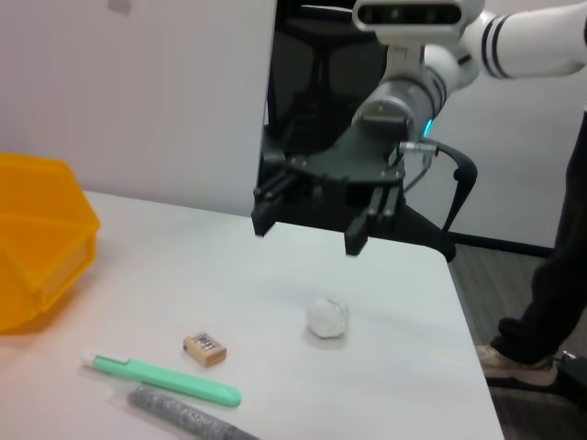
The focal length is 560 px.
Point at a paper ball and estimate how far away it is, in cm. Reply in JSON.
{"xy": [327, 318], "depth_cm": 51.5}
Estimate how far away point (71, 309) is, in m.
0.515
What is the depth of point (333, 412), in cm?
42.4
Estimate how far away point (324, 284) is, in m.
0.622
